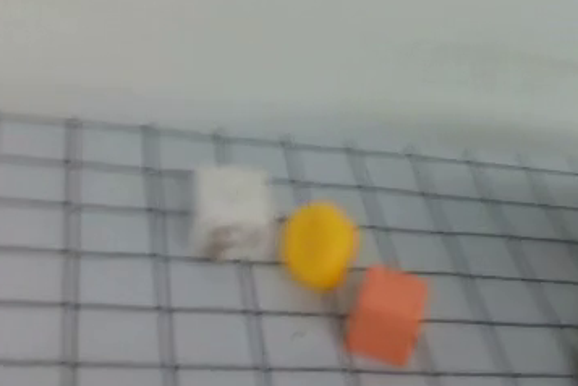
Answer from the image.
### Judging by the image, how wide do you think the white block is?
0.046 meters

